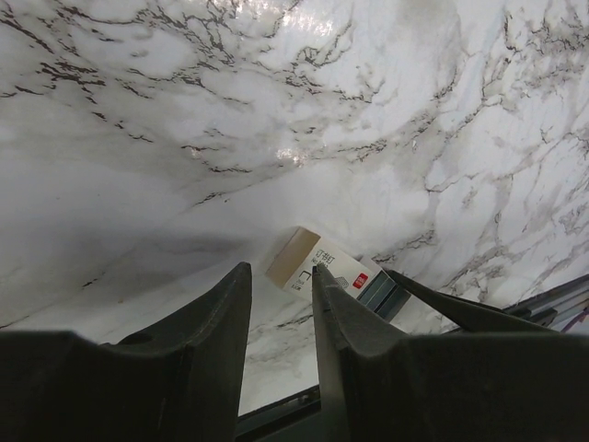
**Estimate the distance that separates the surface at [99, 106] and the surface at [535, 145].**
30 centimeters

**The surface at [535, 145] vs the surface at [340, 110], which is nearer the lens?**
the surface at [340, 110]

**For the surface at [527, 167] and the surface at [99, 106], how much farther from the camera is the first?**
18 centimeters

**Depth to the surface at [257, 321], please.**
19 centimeters

**Please tell me the depth of the surface at [529, 330] as seen from the camera.**
17 centimeters

**distance from camera to the surface at [321, 305]?**
10 centimeters

**Next, the distance between the surface at [527, 167] and the surface at [340, 110].**
21 centimeters

